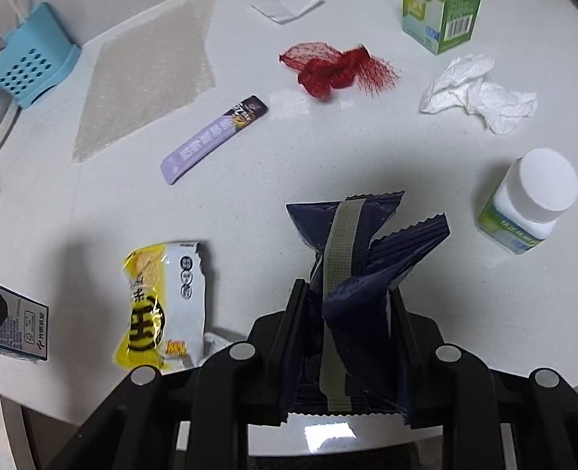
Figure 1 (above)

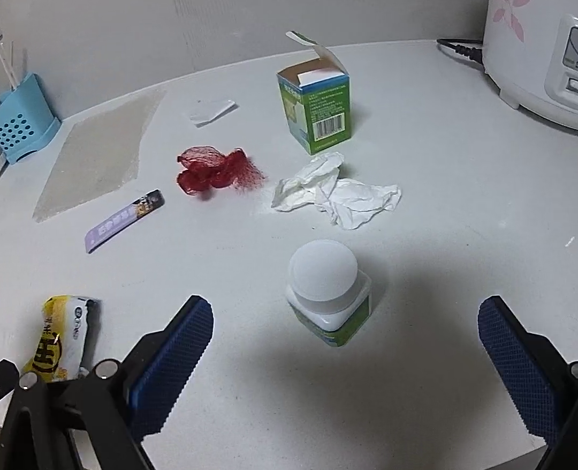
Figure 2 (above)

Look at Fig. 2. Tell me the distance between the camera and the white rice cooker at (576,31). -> About 16.8 cm
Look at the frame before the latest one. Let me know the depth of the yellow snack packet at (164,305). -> About 22.2 cm
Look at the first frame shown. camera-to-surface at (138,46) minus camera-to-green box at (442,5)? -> About 17.5 cm
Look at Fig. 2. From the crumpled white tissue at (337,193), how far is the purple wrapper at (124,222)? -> About 21.9 cm
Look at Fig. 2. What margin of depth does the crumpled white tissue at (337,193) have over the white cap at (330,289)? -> About 10.7 cm
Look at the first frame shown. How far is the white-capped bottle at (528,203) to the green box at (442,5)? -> About 17.4 cm
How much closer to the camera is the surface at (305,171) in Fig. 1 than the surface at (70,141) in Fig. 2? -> 23.4 cm
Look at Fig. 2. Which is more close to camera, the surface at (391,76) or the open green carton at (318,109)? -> The open green carton at (318,109)
